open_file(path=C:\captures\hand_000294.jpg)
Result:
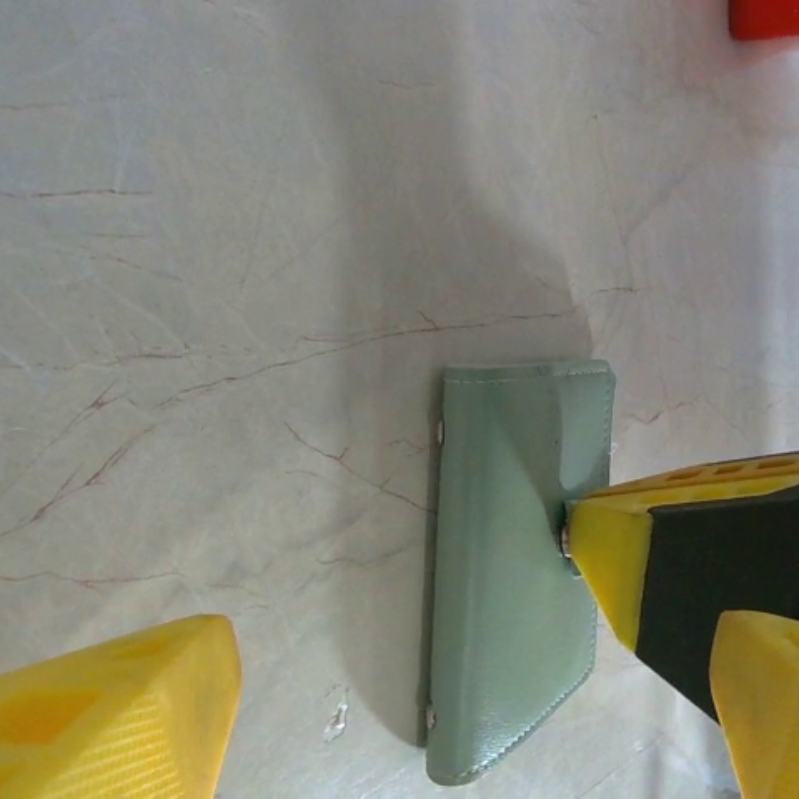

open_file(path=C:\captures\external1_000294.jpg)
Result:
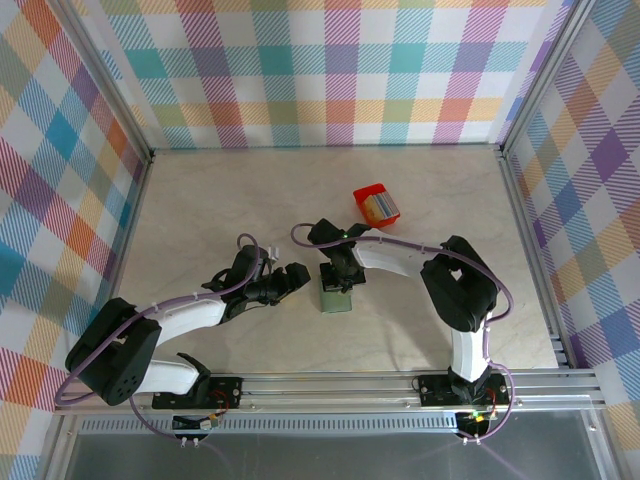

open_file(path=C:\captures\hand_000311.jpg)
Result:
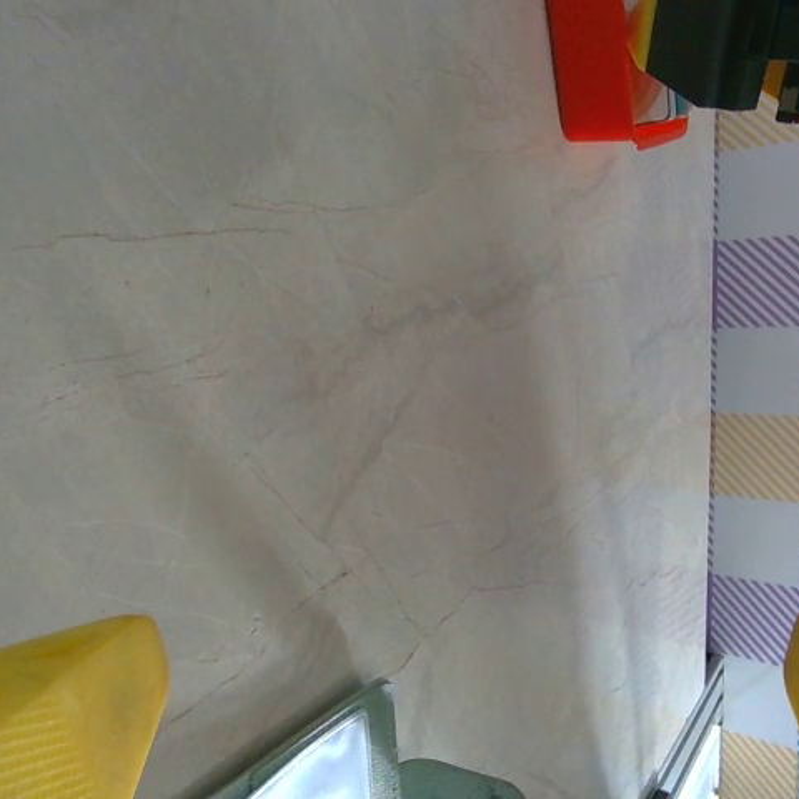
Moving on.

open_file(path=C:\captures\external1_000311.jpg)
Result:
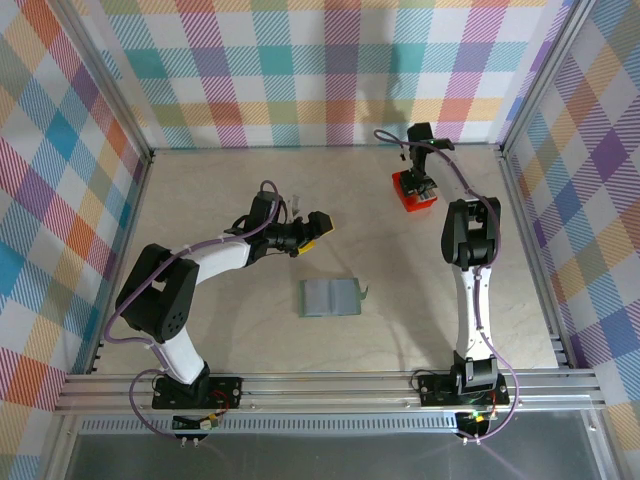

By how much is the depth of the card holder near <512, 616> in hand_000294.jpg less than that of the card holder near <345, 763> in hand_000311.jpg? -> 3.8 cm
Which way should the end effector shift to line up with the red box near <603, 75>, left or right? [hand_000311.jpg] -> Right
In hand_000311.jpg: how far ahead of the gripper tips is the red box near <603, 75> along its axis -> 28.0 cm
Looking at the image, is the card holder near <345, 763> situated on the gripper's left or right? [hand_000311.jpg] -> Left
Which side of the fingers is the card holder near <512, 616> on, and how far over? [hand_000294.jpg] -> 1.1 cm to the right
